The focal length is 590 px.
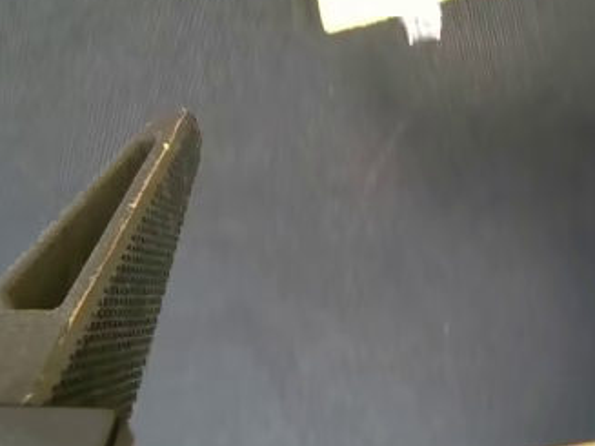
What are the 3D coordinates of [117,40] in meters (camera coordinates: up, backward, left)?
(0.063, -0.207, 0.061)

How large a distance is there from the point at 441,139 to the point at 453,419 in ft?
0.459

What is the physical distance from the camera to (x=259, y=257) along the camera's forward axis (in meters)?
0.243

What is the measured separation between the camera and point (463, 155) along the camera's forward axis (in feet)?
0.673

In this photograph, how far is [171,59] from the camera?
20.7cm

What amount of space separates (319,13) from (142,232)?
11.9 centimetres

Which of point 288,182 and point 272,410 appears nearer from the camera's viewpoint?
point 288,182

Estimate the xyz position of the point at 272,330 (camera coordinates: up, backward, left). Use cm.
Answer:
(-4.6, -26.2, 1.0)

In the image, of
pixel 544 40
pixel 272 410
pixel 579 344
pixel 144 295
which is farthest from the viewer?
pixel 272 410

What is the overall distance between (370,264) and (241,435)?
12.3cm

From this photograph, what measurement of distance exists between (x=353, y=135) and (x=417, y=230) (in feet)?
0.149

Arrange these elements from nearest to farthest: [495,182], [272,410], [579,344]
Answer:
[495,182] < [579,344] < [272,410]

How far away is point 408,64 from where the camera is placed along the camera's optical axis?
19.2 centimetres

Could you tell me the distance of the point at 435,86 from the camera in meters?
0.194

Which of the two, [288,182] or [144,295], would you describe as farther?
[288,182]

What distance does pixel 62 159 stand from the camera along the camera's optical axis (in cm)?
23.6

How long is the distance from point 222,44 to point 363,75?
0.049m

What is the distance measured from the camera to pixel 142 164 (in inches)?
4.26

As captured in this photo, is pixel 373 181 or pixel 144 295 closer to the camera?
pixel 144 295

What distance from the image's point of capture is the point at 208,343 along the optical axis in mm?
272

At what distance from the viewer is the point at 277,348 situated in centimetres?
26.7

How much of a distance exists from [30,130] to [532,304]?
0.207 m

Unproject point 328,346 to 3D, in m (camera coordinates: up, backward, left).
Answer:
(-0.054, -0.261, -0.014)
